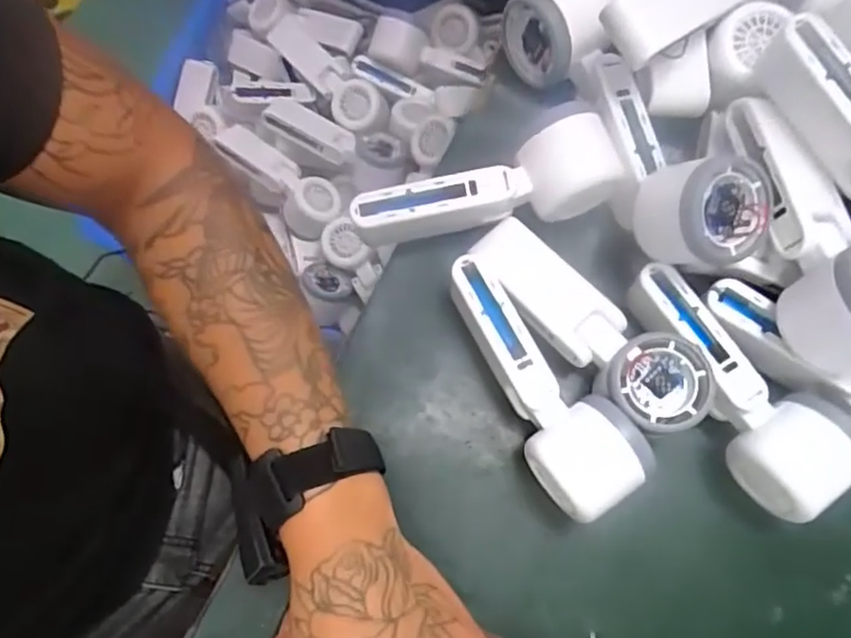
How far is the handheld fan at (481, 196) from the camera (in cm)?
40.5
